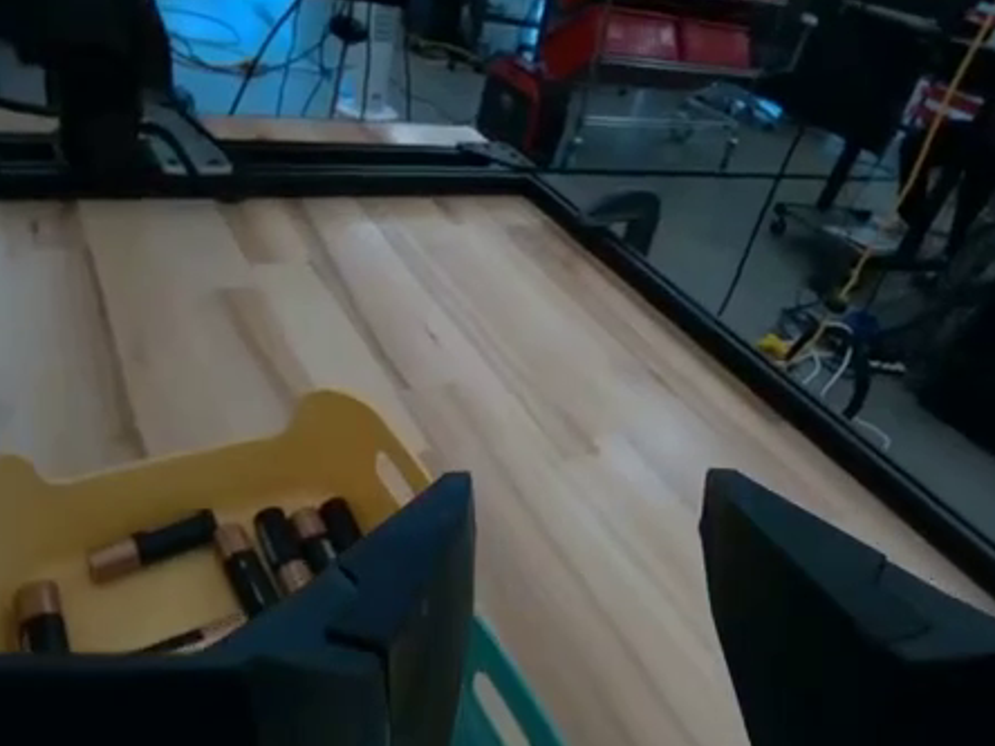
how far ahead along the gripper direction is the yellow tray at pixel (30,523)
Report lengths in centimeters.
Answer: 13.2 cm forward.
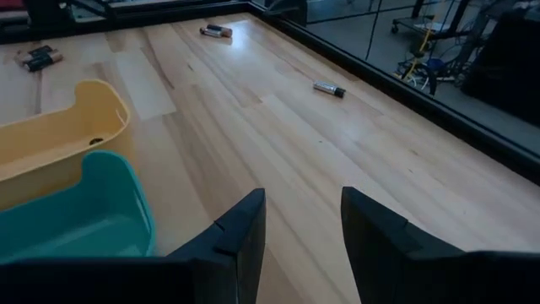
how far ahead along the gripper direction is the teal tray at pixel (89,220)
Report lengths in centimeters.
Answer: 7.2 cm forward.
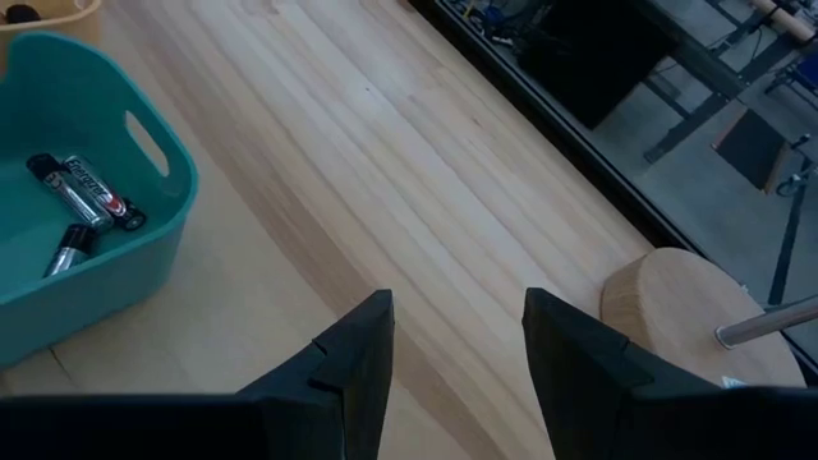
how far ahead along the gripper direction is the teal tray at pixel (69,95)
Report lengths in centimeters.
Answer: 8.7 cm forward.
